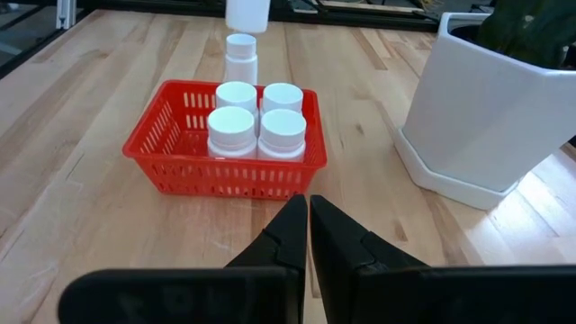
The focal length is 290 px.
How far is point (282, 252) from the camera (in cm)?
6.4
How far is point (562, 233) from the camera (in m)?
0.268
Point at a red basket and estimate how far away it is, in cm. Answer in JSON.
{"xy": [166, 147], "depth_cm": 27.8}
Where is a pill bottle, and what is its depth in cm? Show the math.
Location: (230, 120)
Opposite edges: (231, 106), (231, 157)
Size in pixels = 157 - 106 = 51 px
Actual size: about 4.2 cm
Depth = focal length * actual size / size in pixels = 290 * 4.2 / 51 = 23.9 cm
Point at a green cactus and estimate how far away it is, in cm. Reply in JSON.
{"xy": [526, 31], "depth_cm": 20.8}
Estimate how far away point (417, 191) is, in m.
0.291
